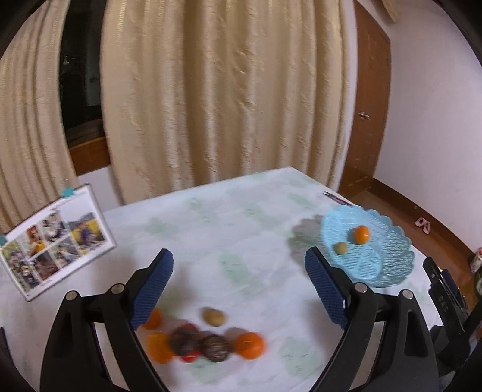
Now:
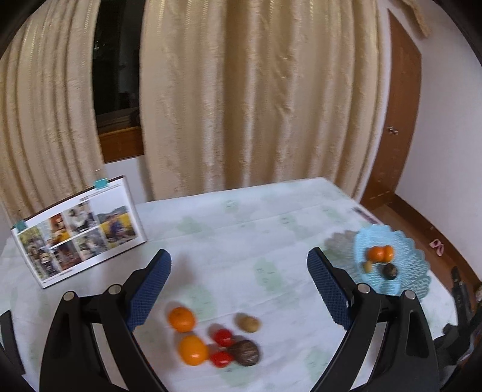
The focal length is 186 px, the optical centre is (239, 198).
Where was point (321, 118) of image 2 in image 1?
[285, 109]
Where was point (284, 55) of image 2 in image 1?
[241, 49]
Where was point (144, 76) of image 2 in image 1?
[105, 86]
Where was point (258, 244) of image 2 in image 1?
[222, 237]
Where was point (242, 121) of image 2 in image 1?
[203, 120]
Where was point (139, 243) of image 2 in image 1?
[109, 248]
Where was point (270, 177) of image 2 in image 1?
[238, 173]
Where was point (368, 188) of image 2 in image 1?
[345, 174]
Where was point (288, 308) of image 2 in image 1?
[256, 299]
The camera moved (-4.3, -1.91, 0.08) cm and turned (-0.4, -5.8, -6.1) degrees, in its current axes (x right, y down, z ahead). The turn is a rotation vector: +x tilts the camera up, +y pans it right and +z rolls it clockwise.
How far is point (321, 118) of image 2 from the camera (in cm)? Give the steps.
Match in image 1: (285, 109)
Lens distortion: too large to triangulate
Depth by eye: about 71.7 cm
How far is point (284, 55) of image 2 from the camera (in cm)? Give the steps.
Match in image 1: (241, 49)
Lens distortion: too large to triangulate
Depth by eye: about 49.9 cm
